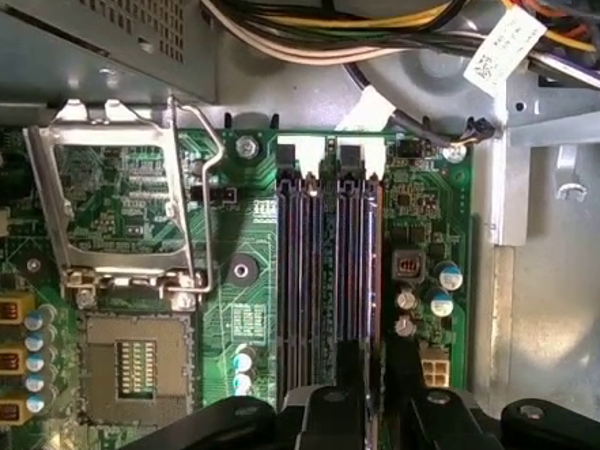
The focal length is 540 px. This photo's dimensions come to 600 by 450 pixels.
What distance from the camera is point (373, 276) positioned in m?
0.175

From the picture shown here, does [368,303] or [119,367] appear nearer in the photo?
[368,303]

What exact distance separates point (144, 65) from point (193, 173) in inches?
2.29

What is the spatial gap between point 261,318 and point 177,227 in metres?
0.044

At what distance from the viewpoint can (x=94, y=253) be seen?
189 mm

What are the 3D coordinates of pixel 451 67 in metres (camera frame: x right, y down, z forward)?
(0.055, -0.057, 0.189)

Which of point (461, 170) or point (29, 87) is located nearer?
point (29, 87)

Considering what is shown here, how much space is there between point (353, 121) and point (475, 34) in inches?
2.00

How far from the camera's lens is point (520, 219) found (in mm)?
189

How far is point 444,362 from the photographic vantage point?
0.181 m

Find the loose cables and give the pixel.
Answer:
[414, 15]

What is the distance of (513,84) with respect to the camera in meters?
0.183

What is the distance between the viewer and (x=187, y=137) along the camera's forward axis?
0.183 meters

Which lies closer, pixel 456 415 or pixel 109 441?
pixel 456 415

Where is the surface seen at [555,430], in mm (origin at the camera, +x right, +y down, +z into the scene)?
(46, 37, 95)

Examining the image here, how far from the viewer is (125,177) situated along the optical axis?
0.632 feet

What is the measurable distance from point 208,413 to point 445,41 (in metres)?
0.137

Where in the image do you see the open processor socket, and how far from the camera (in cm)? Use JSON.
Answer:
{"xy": [121, 211], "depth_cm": 19.4}

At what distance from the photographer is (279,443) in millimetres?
106
